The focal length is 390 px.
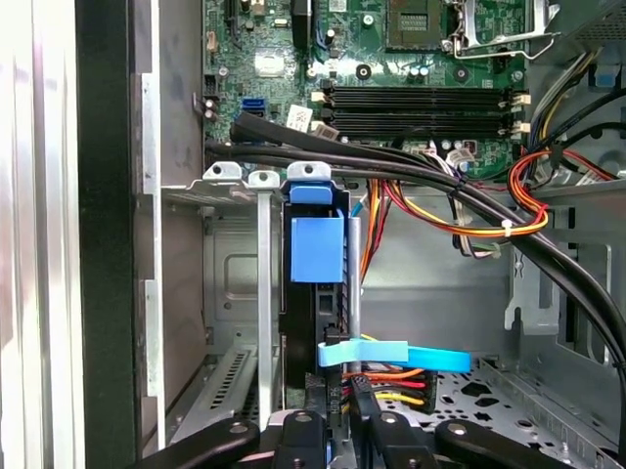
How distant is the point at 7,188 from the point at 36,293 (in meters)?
0.087

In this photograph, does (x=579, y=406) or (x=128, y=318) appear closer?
(x=128, y=318)

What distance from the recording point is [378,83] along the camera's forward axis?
29.1cm

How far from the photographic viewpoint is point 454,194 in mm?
236

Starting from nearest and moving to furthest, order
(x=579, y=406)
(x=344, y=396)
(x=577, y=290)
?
1. (x=344, y=396)
2. (x=577, y=290)
3. (x=579, y=406)

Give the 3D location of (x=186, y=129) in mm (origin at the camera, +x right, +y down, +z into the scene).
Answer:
(-81, -70, 246)

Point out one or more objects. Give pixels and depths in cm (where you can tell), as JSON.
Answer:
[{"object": "disk", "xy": [315, 294], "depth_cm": 15.9}, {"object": "light blue data cable", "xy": [396, 357]}]

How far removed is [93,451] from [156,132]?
11.8 cm

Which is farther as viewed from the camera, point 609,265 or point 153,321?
point 609,265

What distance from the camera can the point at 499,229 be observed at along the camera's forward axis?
0.696 ft

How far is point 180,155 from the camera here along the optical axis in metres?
0.231

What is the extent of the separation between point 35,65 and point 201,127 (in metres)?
0.146

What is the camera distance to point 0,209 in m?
0.305

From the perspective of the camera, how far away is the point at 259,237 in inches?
6.21

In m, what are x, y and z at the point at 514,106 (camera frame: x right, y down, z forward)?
(0.150, -0.099, 0.285)

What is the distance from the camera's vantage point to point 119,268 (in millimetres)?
136

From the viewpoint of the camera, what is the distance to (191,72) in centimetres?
25.9

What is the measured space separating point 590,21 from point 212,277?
0.313 meters
